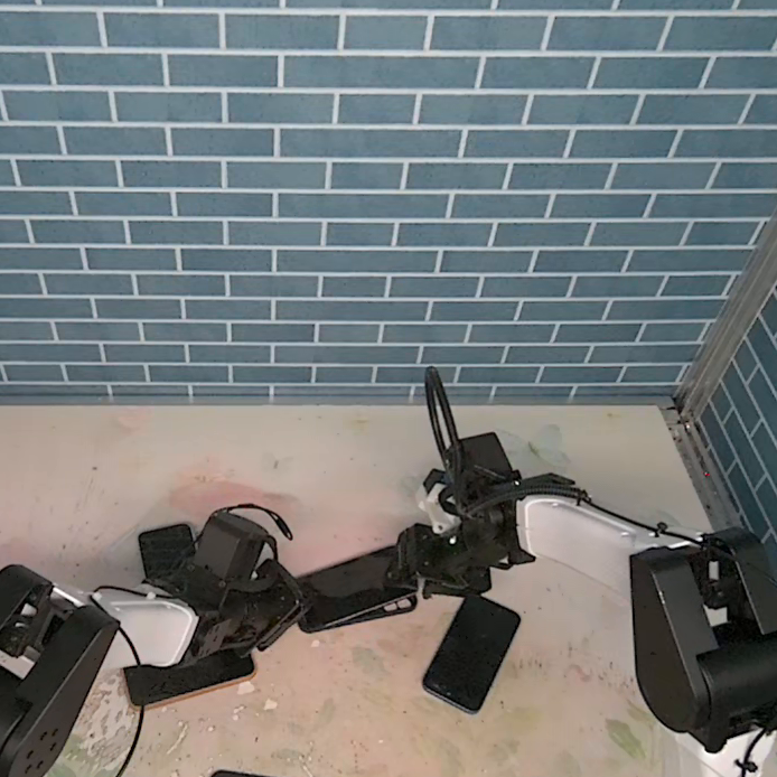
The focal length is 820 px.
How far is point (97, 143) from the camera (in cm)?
95.5
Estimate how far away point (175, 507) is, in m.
1.115
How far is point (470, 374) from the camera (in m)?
1.241
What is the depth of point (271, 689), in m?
0.944
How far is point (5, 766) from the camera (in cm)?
50.9
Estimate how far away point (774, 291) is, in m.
1.088
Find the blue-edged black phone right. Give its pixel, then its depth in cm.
(460, 674), 96.7 cm
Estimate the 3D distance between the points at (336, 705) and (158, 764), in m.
0.206
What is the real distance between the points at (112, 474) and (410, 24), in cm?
66.6
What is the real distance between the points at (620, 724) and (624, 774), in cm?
5.5
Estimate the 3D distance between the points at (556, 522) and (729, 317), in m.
0.641
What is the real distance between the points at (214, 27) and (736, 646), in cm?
75.5
